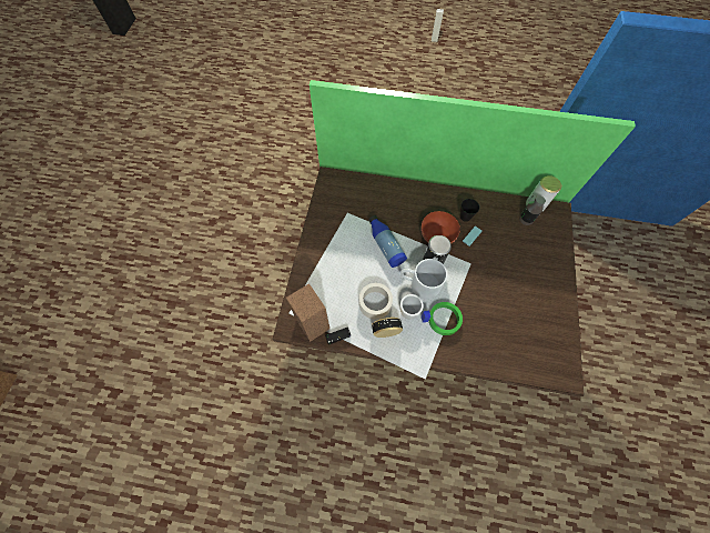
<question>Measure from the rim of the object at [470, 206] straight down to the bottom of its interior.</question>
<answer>5.7 centimetres</answer>
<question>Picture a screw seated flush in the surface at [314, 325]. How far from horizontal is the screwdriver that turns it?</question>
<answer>0°</answer>
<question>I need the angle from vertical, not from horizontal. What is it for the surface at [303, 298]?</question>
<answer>90°</answer>
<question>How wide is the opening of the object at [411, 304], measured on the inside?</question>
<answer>5.6 centimetres</answer>
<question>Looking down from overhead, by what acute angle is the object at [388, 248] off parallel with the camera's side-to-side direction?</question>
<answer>64°</answer>
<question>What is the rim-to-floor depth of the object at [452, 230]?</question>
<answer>4.8 centimetres</answer>
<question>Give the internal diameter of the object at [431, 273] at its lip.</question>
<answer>8.6 centimetres</answer>
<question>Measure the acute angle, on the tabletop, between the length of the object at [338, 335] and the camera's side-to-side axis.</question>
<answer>21°</answer>
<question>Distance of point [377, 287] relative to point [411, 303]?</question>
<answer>11.2 centimetres</answer>
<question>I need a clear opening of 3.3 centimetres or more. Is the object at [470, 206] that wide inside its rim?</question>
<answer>Yep</answer>
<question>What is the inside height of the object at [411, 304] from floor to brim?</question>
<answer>6.1 centimetres</answer>
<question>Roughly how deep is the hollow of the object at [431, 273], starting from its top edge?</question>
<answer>9.2 centimetres</answer>
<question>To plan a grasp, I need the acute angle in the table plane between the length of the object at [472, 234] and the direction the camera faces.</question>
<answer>41°</answer>
